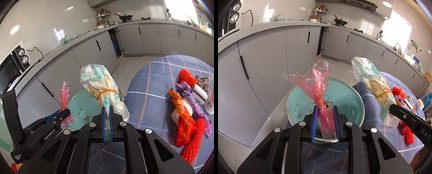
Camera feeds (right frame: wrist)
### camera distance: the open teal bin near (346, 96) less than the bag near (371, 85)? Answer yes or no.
No.

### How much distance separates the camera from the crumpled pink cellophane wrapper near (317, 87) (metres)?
0.133 metres.

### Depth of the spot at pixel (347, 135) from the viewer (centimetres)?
6.5 centimetres.

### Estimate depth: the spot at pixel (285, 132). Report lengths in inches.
2.6 inches.

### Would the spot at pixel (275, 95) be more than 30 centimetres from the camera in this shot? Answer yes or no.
Yes.

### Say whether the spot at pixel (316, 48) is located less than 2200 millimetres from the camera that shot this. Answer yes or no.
Yes.

